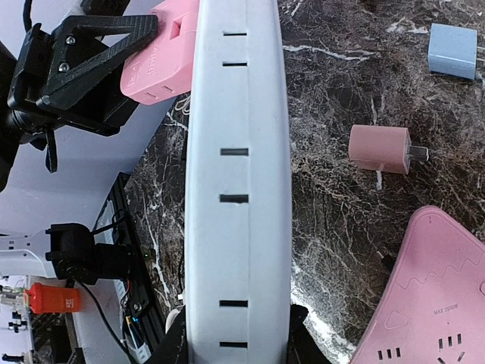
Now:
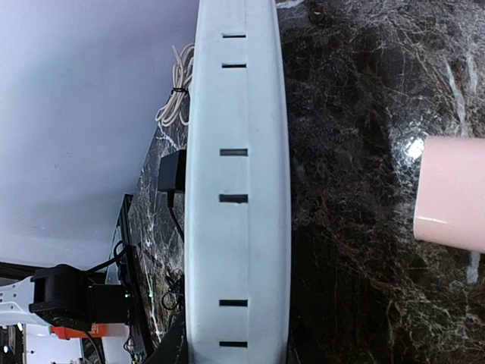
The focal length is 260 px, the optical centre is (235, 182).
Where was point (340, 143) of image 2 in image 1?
[316, 131]
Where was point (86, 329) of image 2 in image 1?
[92, 281]
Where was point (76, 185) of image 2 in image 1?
[79, 159]
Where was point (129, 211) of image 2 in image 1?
[126, 185]
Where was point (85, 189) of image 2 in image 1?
[86, 164]
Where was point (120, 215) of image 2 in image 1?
[112, 190]
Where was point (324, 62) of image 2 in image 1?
[310, 89]
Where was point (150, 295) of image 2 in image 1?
[154, 248]
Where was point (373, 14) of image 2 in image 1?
[340, 68]
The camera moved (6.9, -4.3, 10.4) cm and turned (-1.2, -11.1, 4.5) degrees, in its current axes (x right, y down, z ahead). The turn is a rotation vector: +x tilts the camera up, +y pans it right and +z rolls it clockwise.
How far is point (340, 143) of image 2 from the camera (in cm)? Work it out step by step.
Same point in image 1: (316, 131)
Lens distortion: too large to triangulate
Depth by eye ≈ 11.8 cm
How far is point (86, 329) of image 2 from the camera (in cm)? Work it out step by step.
Same point in image 1: (92, 281)
Lens distortion: too large to triangulate
Depth by eye ≈ 28.9 cm
